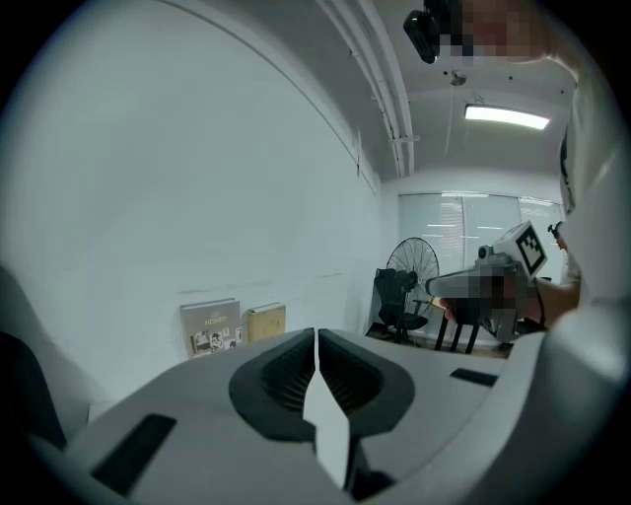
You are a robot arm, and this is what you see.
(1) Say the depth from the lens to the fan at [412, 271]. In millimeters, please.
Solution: 1246 mm
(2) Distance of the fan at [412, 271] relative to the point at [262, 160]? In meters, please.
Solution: 1.444 m
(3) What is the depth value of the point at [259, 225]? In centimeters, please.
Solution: 53.4 cm
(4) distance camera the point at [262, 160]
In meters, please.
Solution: 0.516 m
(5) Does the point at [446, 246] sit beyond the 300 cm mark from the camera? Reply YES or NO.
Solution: NO
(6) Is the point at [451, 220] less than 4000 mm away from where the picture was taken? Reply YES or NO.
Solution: YES
